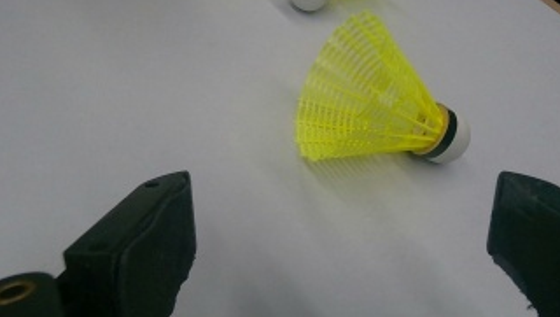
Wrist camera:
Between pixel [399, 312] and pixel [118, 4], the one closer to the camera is pixel [399, 312].
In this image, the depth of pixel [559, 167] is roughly 21.3 cm.
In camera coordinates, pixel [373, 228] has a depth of 15.9 cm.
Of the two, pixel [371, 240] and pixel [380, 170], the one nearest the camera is pixel [371, 240].
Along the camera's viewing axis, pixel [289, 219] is 15.3 cm out.
